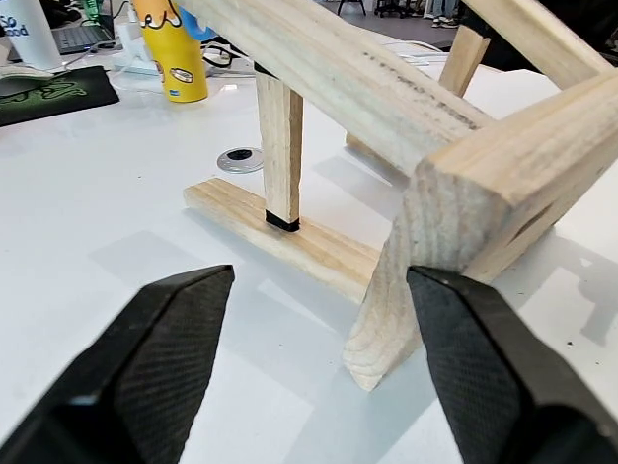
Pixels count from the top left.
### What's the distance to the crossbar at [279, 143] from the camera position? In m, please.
It's roughly 0.181 metres from the lens.

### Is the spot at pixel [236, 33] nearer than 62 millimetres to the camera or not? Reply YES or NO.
NO

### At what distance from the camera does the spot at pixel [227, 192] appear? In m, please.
Depth: 0.278 metres.

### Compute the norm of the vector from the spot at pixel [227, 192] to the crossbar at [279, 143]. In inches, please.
Estimated: 4.5 inches.

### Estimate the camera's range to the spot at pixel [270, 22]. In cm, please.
It's 13.2 centimetres away.

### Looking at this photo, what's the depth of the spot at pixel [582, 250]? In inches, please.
10.0 inches or so.

